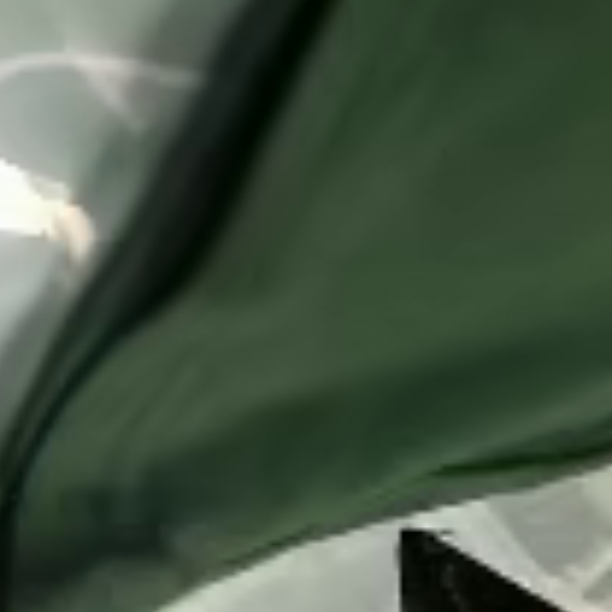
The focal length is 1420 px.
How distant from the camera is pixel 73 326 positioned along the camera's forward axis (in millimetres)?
168

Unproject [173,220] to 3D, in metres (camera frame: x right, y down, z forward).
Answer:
(-0.015, -0.010, 0.165)

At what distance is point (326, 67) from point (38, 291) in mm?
41

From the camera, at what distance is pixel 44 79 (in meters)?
0.138

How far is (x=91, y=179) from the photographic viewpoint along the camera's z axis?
0.152 meters

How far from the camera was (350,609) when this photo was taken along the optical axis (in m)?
0.293

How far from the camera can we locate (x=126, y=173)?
6.10 inches

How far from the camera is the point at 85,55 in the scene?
139 millimetres

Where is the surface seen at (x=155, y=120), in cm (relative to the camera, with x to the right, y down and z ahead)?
(-1.6, -2.0, 15.2)

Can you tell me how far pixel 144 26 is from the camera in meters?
0.141

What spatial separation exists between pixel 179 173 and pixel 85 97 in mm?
19

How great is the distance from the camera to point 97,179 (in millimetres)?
153

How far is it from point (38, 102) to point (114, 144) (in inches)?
0.49

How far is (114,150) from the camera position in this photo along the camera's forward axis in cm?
15.1

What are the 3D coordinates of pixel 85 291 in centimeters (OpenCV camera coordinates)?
(-2.6, -0.2, 16.5)
